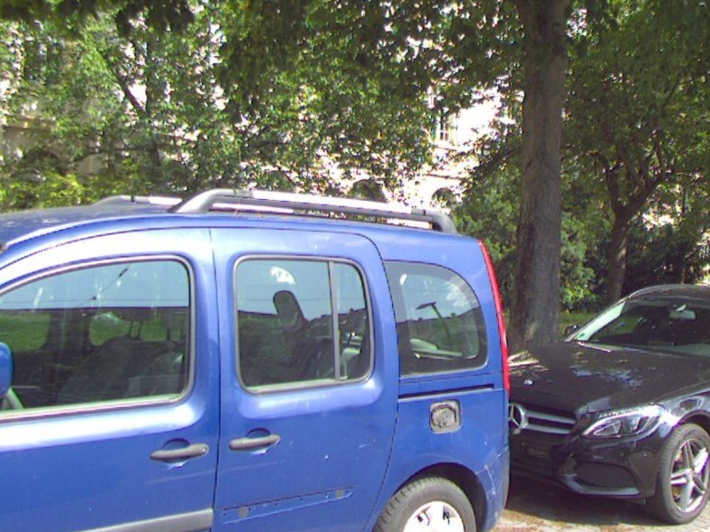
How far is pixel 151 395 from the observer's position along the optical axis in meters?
3.87

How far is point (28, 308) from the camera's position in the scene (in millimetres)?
3079

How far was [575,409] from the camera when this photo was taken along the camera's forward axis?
19.1 ft

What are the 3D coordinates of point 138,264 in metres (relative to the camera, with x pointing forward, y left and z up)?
(3.19, 0.77, 0.00)

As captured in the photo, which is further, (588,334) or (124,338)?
(588,334)

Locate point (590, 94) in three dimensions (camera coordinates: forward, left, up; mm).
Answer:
(17317, -4512, 3158)

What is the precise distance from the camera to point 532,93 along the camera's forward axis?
11276mm

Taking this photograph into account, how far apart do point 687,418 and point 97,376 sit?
373cm

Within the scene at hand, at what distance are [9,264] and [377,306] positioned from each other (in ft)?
5.17

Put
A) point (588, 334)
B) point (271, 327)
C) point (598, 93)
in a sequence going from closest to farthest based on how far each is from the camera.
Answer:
point (271, 327) < point (588, 334) < point (598, 93)

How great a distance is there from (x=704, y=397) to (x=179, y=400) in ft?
10.9

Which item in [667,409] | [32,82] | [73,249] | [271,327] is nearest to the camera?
[73,249]

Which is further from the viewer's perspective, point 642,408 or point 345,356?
point 642,408

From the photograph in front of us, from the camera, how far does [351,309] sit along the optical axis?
433 centimetres

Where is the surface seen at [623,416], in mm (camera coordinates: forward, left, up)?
(5809, -1738, -941)

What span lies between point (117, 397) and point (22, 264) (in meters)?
1.22

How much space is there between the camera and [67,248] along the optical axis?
3196 mm

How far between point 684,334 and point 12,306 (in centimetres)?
643

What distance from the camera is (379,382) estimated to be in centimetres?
390

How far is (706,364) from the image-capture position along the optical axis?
21.0 ft

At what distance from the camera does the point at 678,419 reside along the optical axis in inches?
226

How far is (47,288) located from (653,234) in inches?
1335
